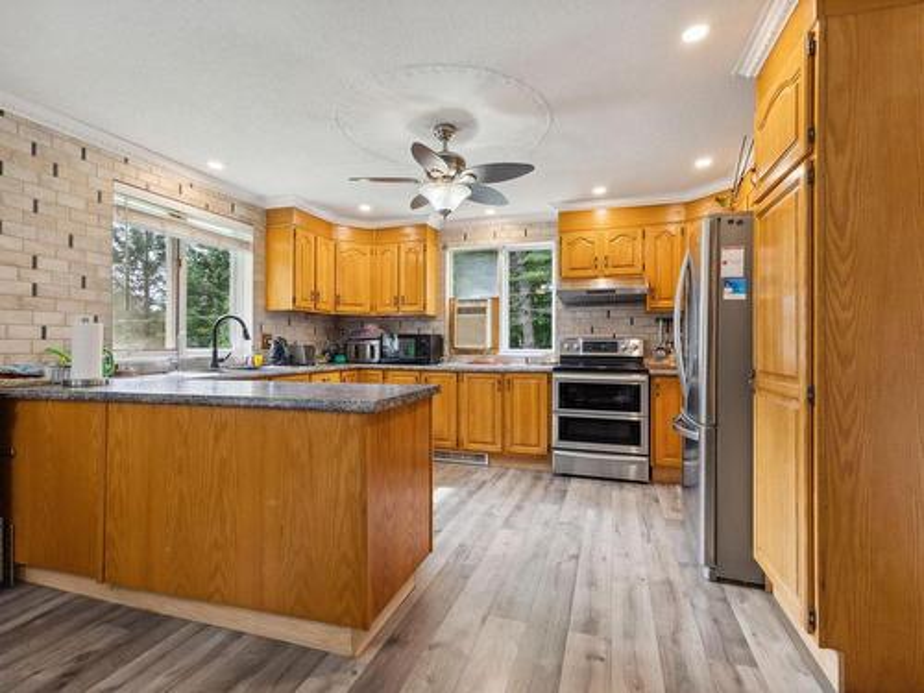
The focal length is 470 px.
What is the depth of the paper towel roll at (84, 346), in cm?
222.7
